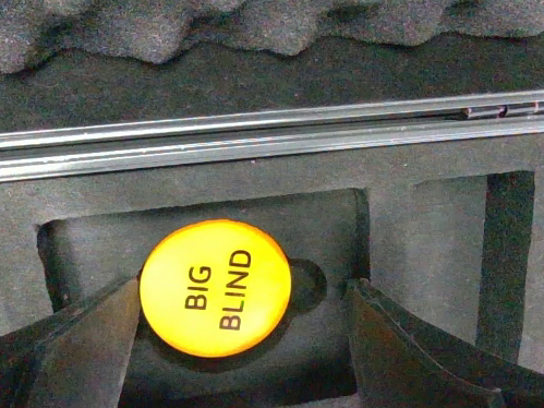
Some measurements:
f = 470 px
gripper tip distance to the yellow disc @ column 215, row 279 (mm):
15
